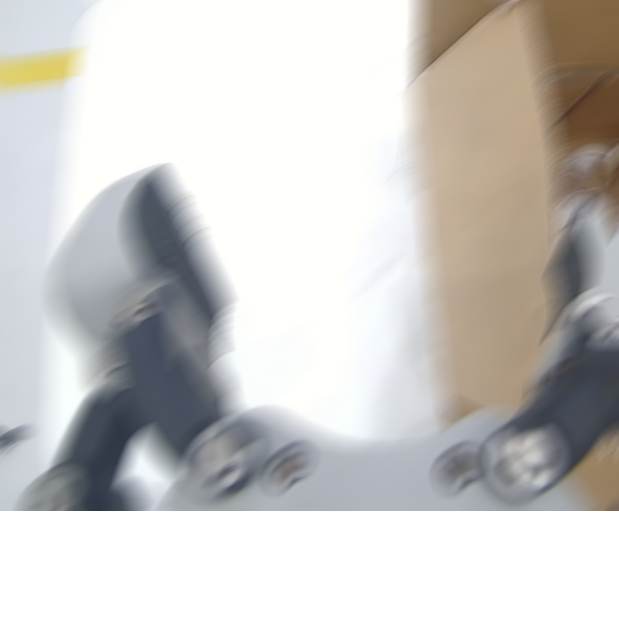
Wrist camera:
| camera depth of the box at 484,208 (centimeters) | 23 |
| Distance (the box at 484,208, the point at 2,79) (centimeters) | 160 |
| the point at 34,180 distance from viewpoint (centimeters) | 124 |
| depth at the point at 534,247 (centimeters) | 19 |
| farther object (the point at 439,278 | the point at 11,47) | point at 11,47 |
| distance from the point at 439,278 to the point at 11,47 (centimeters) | 156 |
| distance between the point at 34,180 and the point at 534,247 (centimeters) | 140 |
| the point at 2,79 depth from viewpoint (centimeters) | 130 |
